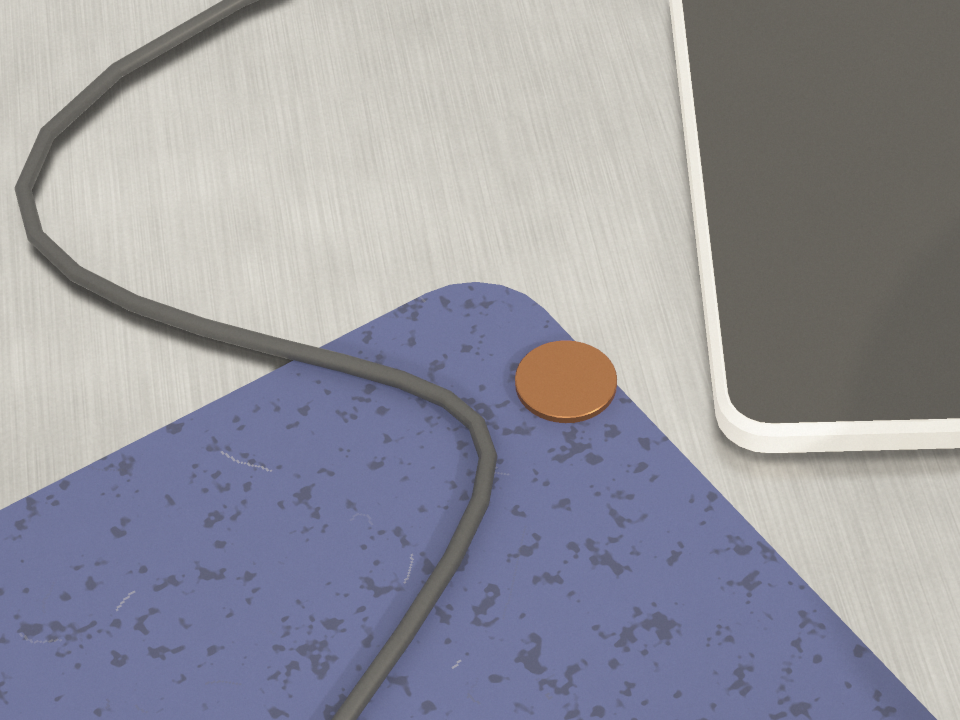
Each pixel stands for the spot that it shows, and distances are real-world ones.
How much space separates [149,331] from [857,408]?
0.142 m

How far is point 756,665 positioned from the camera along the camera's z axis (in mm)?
425

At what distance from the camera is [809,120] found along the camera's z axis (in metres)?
0.505

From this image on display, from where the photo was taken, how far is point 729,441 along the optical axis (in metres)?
0.459

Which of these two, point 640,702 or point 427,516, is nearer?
point 640,702

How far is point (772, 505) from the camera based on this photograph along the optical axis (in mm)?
449

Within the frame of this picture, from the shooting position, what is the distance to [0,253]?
495 mm

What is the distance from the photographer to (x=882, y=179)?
49.3 cm

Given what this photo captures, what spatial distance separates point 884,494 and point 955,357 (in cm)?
3.2

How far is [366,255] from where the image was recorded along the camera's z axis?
0.493m

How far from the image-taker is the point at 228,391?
46.9 cm

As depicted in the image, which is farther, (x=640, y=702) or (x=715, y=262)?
(x=715, y=262)

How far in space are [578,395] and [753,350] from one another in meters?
0.035

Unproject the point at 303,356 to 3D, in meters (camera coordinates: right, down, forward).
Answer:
(-0.035, -0.001, 0.471)

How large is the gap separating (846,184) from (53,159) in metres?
0.169

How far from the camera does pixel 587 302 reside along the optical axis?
48.3cm

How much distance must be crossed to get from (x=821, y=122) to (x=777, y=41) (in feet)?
0.088

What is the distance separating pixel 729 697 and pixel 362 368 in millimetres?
100

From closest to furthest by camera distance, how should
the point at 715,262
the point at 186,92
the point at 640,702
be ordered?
the point at 640,702
the point at 715,262
the point at 186,92

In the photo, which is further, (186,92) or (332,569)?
(186,92)

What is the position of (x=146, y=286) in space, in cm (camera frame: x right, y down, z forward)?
(-6.8, -1.5, 48.8)

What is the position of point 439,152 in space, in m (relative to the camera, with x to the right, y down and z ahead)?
(-0.009, -0.045, 0.513)

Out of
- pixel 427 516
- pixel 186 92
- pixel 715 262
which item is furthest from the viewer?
pixel 186 92
